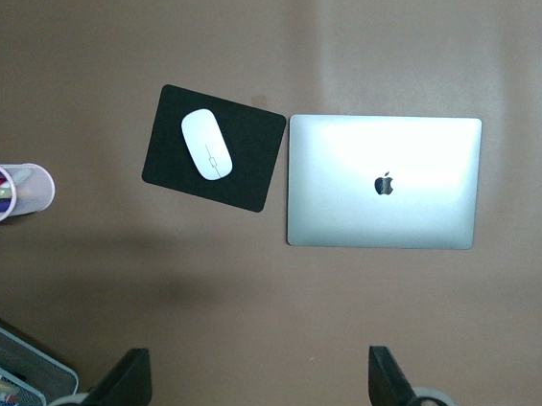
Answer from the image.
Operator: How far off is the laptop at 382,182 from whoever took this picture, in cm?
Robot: Roughly 59.1 cm
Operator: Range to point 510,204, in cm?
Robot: Roughly 58.6 cm
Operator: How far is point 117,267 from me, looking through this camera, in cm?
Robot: Roughly 64.1 cm
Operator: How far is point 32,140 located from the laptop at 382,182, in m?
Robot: Roughly 0.581 m
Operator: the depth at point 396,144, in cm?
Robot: Roughly 58.5 cm
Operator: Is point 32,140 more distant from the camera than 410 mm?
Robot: Yes
